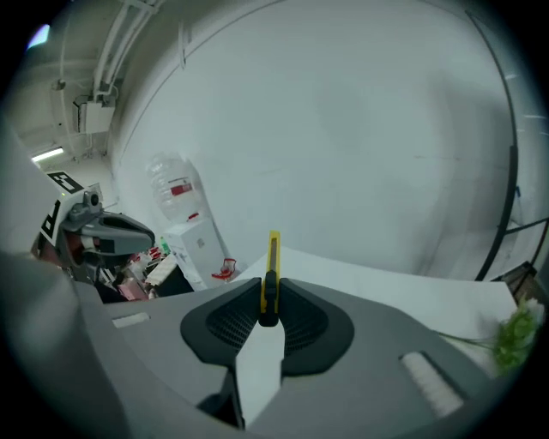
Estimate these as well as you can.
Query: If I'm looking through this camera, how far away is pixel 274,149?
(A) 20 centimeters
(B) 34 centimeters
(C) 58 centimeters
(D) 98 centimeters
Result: (C)
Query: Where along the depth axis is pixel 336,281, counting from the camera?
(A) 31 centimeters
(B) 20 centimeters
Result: (A)
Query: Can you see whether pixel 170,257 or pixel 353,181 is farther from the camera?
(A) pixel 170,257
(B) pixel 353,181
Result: (A)
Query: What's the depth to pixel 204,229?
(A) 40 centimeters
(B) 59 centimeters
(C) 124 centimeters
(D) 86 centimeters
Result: (D)
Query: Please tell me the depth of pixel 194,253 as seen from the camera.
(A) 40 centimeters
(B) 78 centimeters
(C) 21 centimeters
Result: (B)
